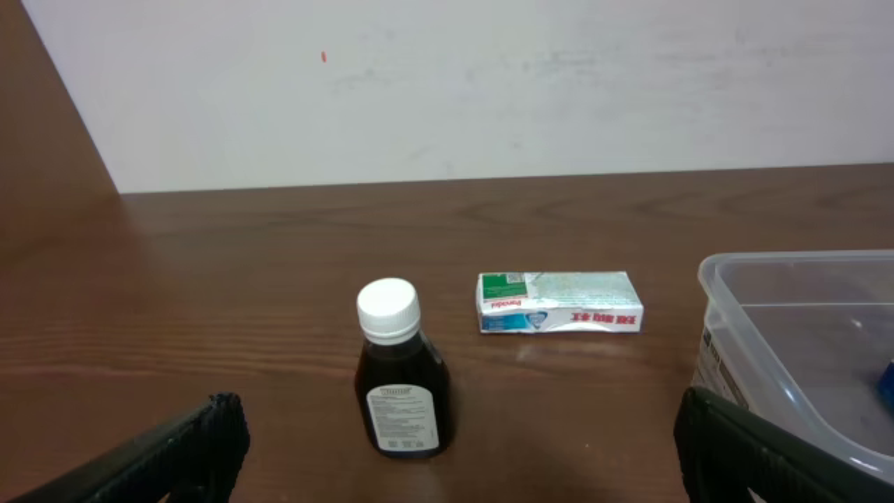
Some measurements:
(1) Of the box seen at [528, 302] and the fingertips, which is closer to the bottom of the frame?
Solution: The fingertips.
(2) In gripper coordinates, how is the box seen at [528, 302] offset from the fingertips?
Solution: Right: 2.3 inches, down: 4.3 inches and forward: 8.4 inches.
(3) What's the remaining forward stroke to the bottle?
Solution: Approx. 4.3 inches.
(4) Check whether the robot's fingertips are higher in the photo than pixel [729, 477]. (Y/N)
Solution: Y.
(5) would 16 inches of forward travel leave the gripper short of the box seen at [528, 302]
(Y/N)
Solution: N.
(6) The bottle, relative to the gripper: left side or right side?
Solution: Left.
